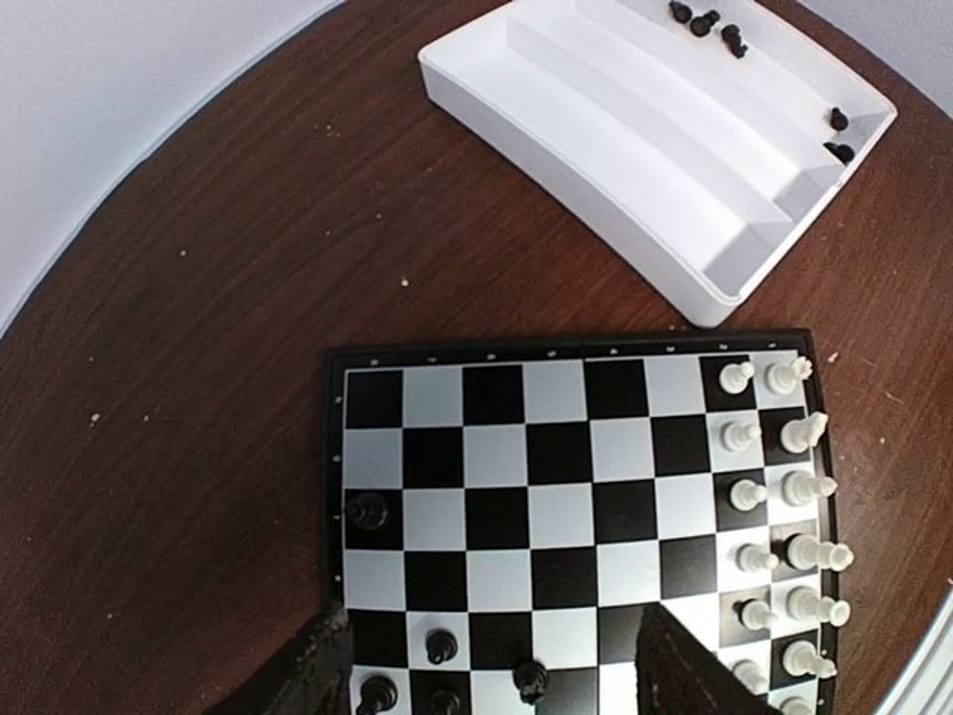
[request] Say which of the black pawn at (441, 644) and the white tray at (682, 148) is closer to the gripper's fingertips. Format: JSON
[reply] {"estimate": "black pawn"}
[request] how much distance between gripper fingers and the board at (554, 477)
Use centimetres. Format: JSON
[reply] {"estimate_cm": 15.5}
